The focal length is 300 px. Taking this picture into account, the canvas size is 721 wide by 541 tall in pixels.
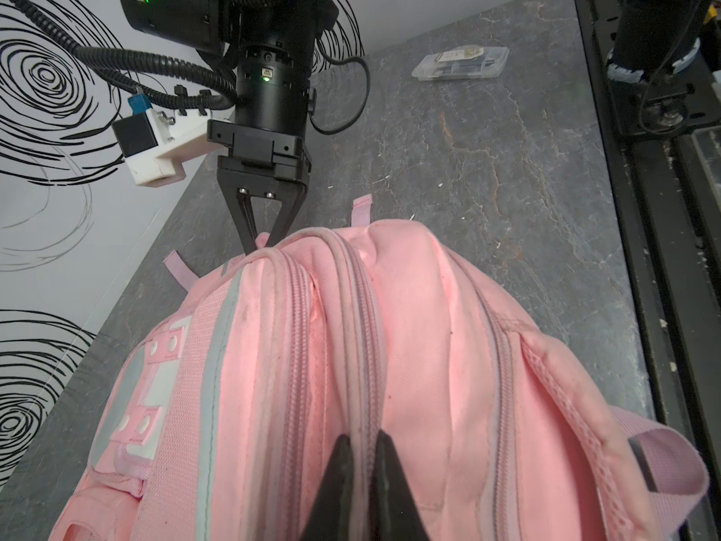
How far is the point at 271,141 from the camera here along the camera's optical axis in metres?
0.212

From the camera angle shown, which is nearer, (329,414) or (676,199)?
(329,414)

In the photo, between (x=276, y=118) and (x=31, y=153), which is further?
(x=31, y=153)

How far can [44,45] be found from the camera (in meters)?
0.502

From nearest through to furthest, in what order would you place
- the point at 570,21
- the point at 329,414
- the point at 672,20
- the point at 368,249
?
1. the point at 329,414
2. the point at 368,249
3. the point at 672,20
4. the point at 570,21

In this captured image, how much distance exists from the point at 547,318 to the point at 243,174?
0.263 m

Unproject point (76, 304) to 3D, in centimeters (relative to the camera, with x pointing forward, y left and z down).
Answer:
(52.3, 48.6, 5.4)

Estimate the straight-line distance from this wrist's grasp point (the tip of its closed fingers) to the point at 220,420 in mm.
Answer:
50

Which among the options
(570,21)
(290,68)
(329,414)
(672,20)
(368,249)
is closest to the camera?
(329,414)

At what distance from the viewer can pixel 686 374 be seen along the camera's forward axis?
18.9 cm

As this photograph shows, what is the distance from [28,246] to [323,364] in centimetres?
62.7

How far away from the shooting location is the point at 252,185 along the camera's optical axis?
240 millimetres

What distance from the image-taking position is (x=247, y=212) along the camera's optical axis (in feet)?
0.848

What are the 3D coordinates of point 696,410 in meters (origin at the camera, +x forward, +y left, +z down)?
(0.179, -0.205, 0.080)

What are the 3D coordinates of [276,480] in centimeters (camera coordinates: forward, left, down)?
(9.2, 2.6, 6.0)

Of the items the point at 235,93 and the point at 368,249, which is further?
the point at 235,93

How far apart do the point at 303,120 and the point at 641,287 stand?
0.287 meters

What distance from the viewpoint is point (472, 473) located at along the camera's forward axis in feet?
0.351

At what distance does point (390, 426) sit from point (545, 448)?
0.073 meters

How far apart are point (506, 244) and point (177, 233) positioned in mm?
555

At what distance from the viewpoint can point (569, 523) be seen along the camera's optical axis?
0.113 meters

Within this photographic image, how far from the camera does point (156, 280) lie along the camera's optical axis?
0.513 meters

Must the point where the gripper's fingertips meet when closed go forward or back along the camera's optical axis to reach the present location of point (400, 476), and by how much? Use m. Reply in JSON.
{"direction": "back", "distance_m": 0.020}

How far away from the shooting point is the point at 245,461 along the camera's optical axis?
9.4cm

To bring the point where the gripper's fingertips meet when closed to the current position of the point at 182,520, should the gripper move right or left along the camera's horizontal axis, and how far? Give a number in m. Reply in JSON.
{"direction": "left", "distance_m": 0.062}

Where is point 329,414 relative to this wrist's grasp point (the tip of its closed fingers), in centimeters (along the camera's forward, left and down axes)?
(0.9, 1.1, -0.7)

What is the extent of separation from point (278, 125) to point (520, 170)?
249mm
